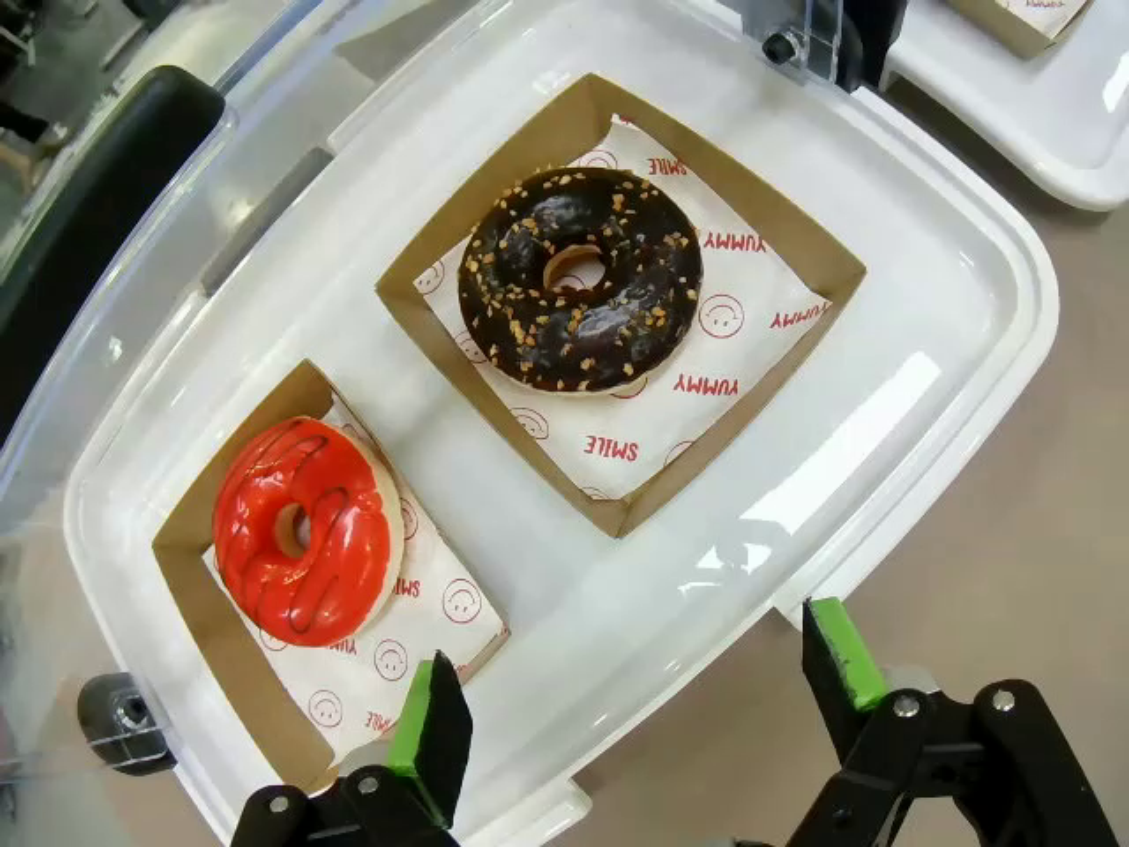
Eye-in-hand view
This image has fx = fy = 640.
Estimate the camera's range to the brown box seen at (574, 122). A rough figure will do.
Around 25 centimetres
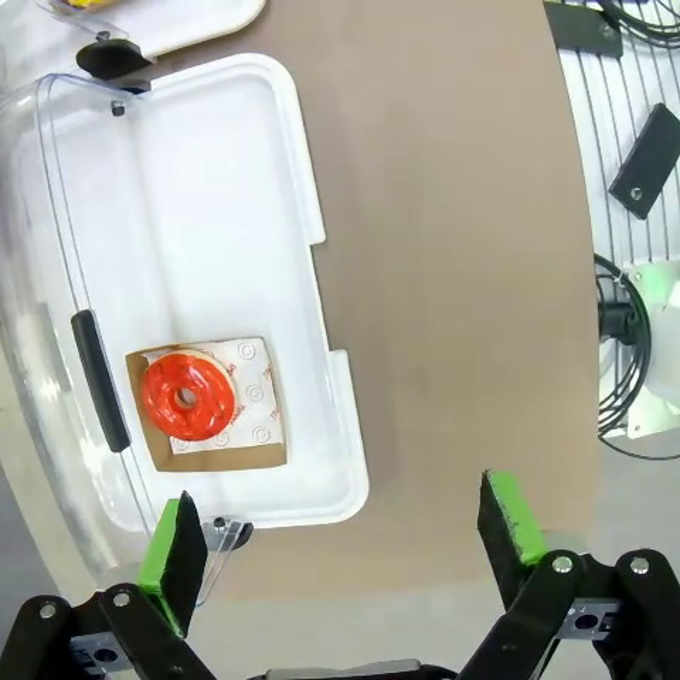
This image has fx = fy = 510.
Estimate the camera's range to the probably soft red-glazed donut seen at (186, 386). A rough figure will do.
Around 48 centimetres
